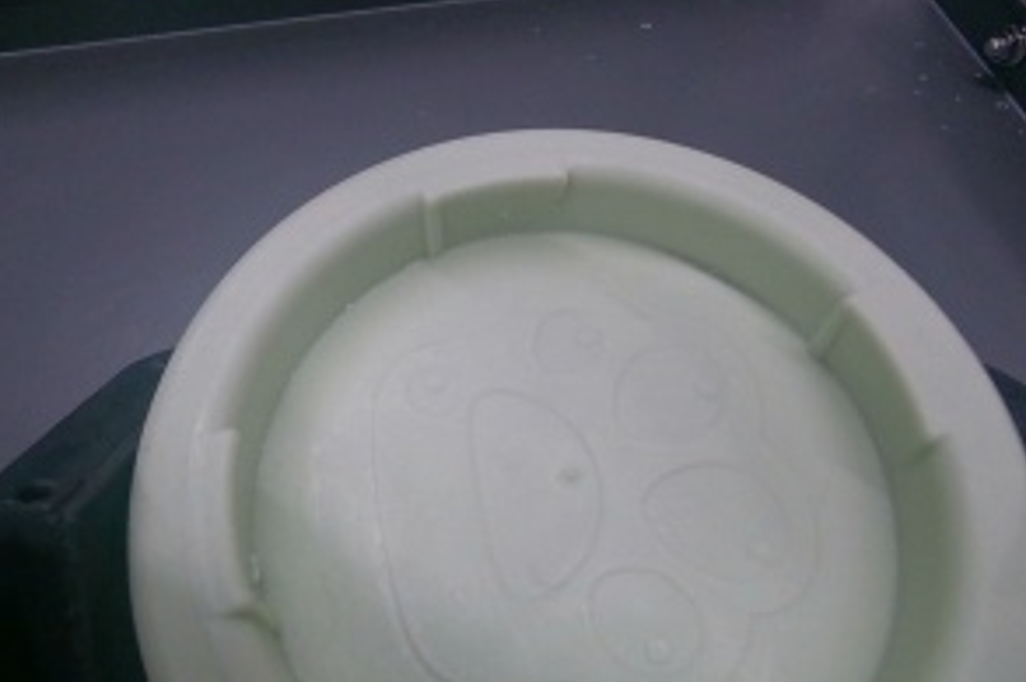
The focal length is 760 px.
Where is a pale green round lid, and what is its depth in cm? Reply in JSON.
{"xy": [586, 487], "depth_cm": 7.0}
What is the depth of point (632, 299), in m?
0.08
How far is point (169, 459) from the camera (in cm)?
6.4
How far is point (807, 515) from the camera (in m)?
0.07
